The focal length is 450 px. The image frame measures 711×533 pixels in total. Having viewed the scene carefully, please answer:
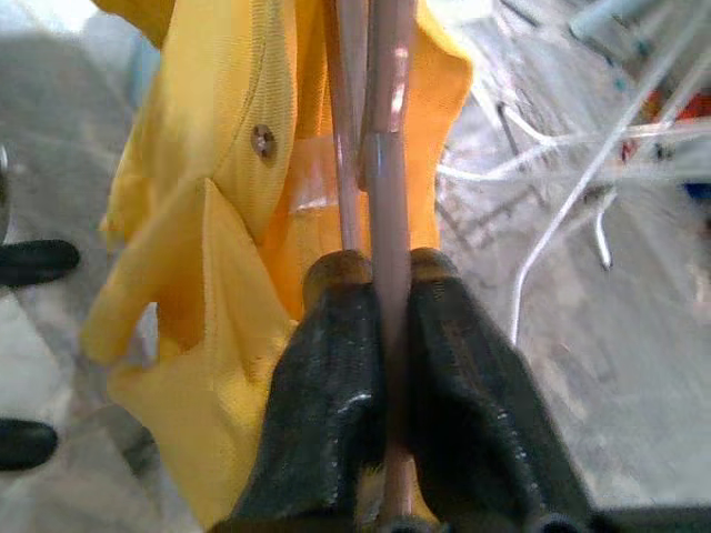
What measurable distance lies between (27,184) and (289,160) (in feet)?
2.698

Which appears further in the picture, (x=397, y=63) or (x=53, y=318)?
(x=53, y=318)

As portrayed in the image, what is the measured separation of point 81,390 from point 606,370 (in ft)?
3.877

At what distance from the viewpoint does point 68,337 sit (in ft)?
2.285

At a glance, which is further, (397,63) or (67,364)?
(67,364)

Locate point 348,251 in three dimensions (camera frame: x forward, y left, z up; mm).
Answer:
(88, 1, 2)

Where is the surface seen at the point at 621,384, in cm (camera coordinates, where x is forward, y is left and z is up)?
(117.7, -70.1, -32.4)

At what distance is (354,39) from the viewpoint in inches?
3.57

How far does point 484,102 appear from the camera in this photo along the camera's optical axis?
1295 millimetres

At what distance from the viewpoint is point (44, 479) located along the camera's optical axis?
0.635 metres

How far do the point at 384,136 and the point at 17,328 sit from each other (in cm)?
79.8

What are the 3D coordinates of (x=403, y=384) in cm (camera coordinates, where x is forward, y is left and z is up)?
(7.1, -0.8, -1.9)

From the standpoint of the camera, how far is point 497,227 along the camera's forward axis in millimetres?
1164

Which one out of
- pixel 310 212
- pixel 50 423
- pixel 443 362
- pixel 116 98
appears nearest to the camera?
pixel 443 362

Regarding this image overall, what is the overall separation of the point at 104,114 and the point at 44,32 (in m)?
0.179

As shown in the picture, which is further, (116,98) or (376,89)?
(116,98)

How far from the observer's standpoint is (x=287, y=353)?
6.7 centimetres

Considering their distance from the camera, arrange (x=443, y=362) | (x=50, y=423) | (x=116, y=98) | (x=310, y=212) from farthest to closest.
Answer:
(x=116, y=98) → (x=50, y=423) → (x=310, y=212) → (x=443, y=362)

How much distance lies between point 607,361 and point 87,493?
1.184m

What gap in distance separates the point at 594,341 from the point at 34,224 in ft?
4.167

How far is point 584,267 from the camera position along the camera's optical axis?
125.8 cm

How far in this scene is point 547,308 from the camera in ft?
3.760

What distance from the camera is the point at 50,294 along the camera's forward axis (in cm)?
70.4
